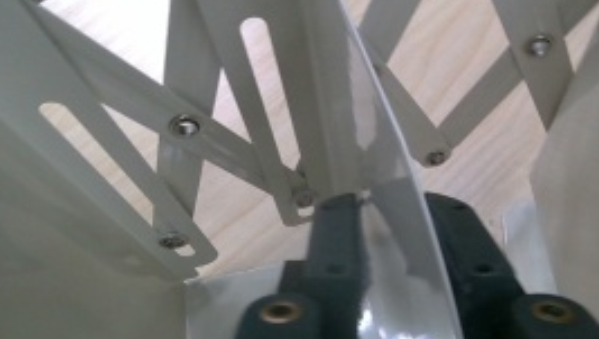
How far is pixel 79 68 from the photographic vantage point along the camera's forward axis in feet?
0.40

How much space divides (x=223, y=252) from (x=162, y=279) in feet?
0.11

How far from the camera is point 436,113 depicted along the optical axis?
0.25 m

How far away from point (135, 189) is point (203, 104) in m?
0.13

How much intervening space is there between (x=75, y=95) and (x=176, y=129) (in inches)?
1.34

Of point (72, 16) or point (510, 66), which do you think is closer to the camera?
point (510, 66)

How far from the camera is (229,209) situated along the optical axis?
23.9 centimetres

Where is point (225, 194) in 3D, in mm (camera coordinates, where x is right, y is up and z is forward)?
(-36, -13, 245)

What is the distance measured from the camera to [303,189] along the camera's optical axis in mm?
178

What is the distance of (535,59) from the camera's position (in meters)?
0.14

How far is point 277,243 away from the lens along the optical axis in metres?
0.23

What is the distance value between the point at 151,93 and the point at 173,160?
0.03 meters

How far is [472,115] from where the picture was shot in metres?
0.17

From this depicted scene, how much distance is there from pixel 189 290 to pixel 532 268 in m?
0.15

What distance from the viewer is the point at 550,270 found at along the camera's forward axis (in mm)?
194

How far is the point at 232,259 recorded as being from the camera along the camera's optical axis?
0.737 feet

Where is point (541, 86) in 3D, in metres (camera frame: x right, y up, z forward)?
(0.075, 0.026, 0.147)

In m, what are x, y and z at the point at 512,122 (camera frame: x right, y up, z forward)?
(0.108, 0.024, 0.240)

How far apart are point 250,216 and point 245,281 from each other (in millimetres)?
33
